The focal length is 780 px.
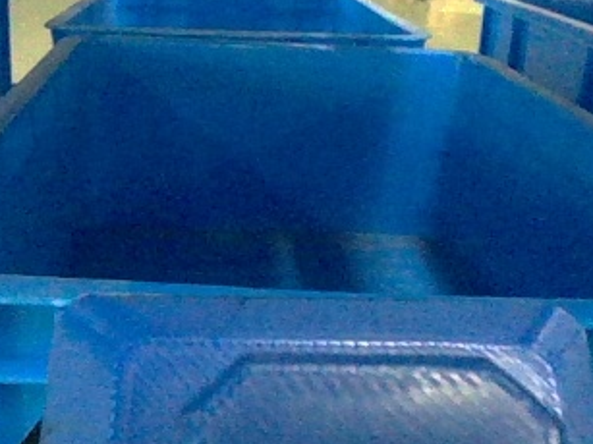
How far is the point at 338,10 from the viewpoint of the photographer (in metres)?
1.021

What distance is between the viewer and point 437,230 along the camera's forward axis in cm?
64.2

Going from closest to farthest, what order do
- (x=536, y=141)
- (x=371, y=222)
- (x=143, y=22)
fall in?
(x=536, y=141), (x=371, y=222), (x=143, y=22)

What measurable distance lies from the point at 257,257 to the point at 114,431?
551mm

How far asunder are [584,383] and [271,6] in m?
1.005

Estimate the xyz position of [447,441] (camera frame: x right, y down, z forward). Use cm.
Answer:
(1.2, 1.8, 6.6)

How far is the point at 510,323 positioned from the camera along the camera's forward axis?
71mm

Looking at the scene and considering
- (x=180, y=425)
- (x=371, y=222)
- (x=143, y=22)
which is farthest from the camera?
(x=143, y=22)

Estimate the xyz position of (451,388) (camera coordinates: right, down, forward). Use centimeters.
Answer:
(1.3, 1.4, 6.8)

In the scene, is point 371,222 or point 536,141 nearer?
point 536,141

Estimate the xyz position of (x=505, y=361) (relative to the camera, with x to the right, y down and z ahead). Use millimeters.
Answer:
(18, 12, 69)

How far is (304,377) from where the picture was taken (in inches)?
2.60

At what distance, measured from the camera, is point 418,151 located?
634 millimetres

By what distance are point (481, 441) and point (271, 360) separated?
0.061ft

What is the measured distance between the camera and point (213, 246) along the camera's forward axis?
621 mm

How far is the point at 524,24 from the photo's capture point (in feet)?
2.979

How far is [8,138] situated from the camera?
1.157ft

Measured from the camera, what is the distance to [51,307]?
7.97 inches

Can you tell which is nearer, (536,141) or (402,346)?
(402,346)

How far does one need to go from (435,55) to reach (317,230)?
16.8cm

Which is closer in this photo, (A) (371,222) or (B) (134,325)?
(B) (134,325)

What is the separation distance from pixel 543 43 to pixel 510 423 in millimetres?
859
